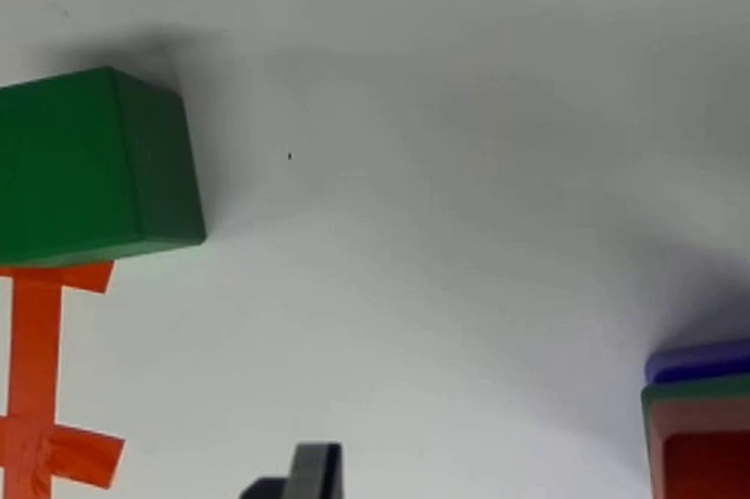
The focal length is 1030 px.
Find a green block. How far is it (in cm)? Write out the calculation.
Pixel: (74, 136)
Edge pixels: (65, 76), (98, 260)
Span in pixels = √((98 − 65)² + (260 − 76)²) = 187 px
True span ≈ 5.2 cm
Distance from the camera = focal length × true span ÷ span in pixels = 1030 × 5.2 ÷ 187 = 28.6 cm
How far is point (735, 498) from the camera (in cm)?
17.4
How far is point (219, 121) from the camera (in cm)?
33.4
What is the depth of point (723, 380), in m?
0.255
